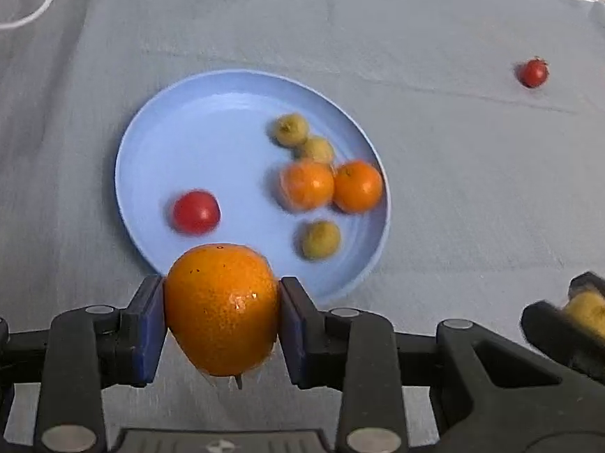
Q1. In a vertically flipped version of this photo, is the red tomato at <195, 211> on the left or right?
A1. Left.

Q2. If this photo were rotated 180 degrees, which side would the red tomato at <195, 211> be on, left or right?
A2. Right.

